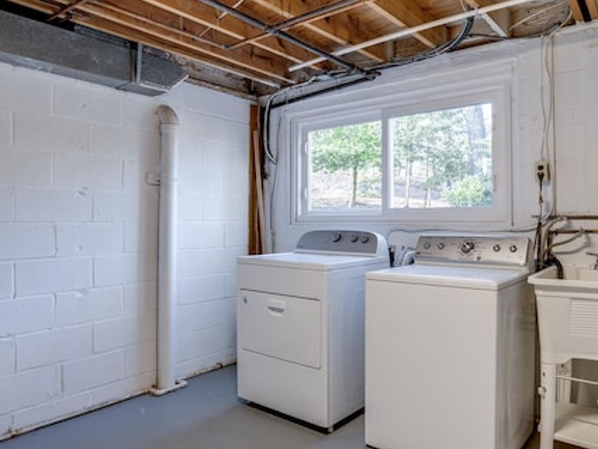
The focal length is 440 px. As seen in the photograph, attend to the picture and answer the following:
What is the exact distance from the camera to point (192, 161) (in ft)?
11.2

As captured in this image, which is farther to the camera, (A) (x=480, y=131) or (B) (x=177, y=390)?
(B) (x=177, y=390)

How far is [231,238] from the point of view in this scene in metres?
3.69

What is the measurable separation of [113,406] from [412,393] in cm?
197

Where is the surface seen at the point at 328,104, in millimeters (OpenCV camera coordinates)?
(241, -925, 3403)

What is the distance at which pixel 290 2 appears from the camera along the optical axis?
91.2 inches

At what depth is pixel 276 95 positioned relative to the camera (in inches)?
147

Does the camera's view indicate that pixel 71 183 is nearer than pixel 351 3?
No

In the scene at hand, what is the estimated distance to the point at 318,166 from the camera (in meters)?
3.62

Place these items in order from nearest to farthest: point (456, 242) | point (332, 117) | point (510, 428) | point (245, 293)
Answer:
point (510, 428)
point (456, 242)
point (245, 293)
point (332, 117)

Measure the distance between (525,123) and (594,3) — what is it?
66cm

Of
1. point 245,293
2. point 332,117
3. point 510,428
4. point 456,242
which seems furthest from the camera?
point 332,117

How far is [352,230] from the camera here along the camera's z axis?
3060mm

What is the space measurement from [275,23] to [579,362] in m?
2.54

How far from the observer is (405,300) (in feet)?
6.76

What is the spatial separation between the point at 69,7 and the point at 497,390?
2777 millimetres

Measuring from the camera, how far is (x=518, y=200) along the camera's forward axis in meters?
2.44

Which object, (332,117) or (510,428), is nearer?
(510,428)

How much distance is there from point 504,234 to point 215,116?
234cm

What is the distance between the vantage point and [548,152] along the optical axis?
91.8 inches

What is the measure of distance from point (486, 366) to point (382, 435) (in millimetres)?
707

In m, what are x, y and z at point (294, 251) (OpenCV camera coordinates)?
(-0.02, 0.20, 3.27)

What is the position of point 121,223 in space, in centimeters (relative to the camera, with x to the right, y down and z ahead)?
(-114, -1, 305)
